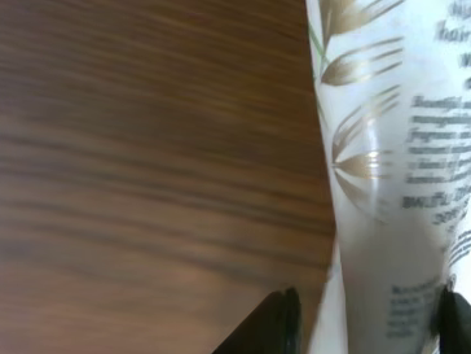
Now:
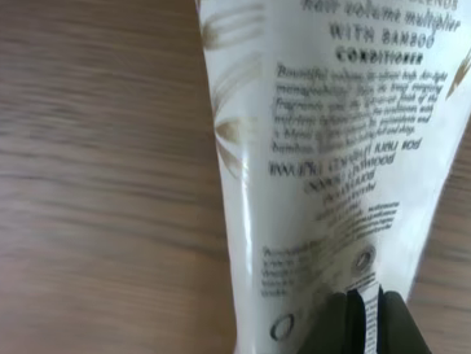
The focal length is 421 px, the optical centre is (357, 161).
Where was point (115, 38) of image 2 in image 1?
[179, 14]
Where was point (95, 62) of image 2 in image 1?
[144, 38]
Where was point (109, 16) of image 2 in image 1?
out of view
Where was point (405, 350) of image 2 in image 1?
on the gripper
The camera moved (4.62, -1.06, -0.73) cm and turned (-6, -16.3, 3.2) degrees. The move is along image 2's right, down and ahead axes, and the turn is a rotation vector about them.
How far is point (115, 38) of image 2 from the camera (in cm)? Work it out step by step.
Same point in image 1: (179, 14)
Lens distortion: small
Without the rotation = (179, 14) rotated by (6, 16.3, -3.2) degrees = (295, -17)
Parallax in x = 295 - 115 = 180 px
Pixels from centre = 295 - 357 = -62 px
Depth = (focal length * move right - pixels from centre * move ahead) / parallax = (421 * 4.62 - (-62) * (-0.73)) / 180 = (1945.02 - 45.26) / 180 = 1899.76 / 180 = 10.6 cm
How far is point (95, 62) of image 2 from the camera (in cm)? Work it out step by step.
Same point in image 1: (144, 38)
Lens distortion: small
Without the rotation = (144, 38) rotated by (6, 16.3, -3.2) degrees = (267, 11)
Parallax in x = 267 - 95 = 172 px
Pixels from centre = 267 - 357 = -90 px
Depth = (focal length * move right - pixels from centre * move ahead) / parallax = (421 * 4.62 - (-90) * (-0.73)) / 172 = (1945.02 - 65.7) / 172 = 1879.32 / 172 = 10.9 cm
